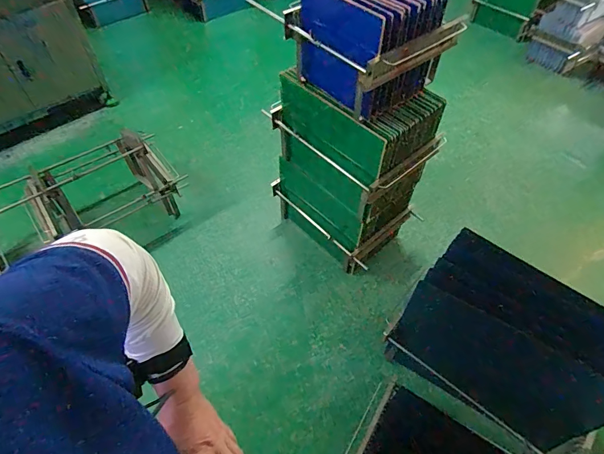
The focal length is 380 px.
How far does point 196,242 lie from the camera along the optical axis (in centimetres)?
198.8

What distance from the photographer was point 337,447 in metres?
1.402

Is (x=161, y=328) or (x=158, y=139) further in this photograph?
(x=158, y=139)

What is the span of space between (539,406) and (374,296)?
0.777m

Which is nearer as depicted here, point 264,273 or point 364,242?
point 364,242

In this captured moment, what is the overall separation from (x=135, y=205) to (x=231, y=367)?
91.7cm

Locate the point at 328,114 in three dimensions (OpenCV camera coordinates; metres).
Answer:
(0.107, -0.456, 1.548)

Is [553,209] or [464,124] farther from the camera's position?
[464,124]

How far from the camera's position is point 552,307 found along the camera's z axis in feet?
4.160

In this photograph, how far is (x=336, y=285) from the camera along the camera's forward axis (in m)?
1.863

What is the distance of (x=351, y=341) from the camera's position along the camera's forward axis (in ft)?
5.406

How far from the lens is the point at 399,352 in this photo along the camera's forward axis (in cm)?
156.4

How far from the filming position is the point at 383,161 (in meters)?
1.275

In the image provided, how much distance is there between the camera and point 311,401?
1515 millimetres

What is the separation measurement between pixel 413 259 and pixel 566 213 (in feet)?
3.637

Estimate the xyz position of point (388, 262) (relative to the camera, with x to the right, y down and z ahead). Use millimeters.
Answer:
(443, 183, 1958)

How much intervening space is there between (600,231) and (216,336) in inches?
86.93

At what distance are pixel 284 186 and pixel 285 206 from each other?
236 mm

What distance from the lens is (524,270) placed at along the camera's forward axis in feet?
4.342

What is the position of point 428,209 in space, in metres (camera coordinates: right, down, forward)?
(0.669, -0.095, 2.026)

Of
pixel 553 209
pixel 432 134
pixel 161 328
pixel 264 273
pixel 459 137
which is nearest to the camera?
pixel 161 328

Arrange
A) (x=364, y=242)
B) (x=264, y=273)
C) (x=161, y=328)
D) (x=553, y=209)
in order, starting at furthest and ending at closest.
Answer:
(x=553, y=209)
(x=264, y=273)
(x=364, y=242)
(x=161, y=328)

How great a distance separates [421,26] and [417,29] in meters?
0.018
